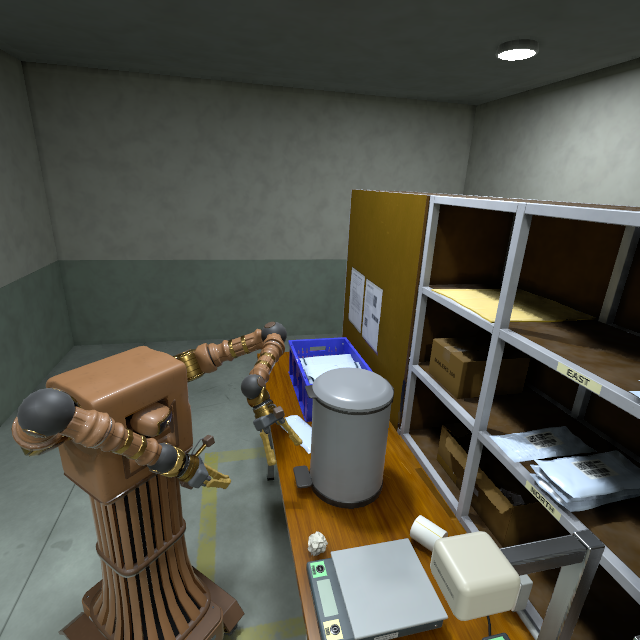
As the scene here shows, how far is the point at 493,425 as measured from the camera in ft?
3.589

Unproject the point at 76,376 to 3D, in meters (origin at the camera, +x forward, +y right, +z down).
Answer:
(1.131, -0.709, 0.165)

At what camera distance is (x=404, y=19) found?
2220 mm

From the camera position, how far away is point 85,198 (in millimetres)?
3845

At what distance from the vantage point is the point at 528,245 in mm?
1327

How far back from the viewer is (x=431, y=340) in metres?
1.453

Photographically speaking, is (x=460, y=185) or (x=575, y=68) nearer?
(x=575, y=68)

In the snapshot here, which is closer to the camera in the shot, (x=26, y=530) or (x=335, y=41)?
(x=26, y=530)

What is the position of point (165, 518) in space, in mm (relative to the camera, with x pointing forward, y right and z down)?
(1353, -538, 691)

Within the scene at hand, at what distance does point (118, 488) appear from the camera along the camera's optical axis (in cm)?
113.9

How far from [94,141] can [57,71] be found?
0.601 meters

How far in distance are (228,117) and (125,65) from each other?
0.947m

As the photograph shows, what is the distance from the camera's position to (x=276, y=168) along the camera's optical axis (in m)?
4.146

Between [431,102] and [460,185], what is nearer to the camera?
[431,102]

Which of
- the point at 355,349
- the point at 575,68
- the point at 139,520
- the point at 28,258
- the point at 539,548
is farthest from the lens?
the point at 28,258

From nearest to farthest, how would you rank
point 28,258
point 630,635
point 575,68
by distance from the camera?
point 630,635 → point 575,68 → point 28,258

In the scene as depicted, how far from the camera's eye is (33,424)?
0.725 metres

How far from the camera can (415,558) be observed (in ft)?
3.286

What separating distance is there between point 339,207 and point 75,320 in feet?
10.340

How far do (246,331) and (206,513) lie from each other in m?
2.656

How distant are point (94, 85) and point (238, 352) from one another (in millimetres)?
3612

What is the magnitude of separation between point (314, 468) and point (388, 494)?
0.262 meters

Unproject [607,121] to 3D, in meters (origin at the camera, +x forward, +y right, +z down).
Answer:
(2.906, 2.151, -1.485)
